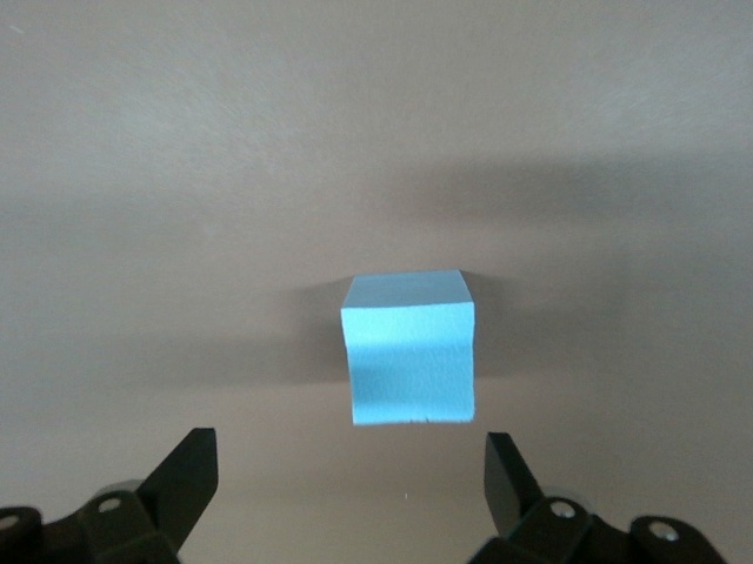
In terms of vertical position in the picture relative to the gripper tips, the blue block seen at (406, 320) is further up.
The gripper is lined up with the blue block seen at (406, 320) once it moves 0.021 meters to the right and 0.046 meters up.
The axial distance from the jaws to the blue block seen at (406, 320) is 0.033 meters.
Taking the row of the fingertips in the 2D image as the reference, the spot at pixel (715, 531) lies below it.
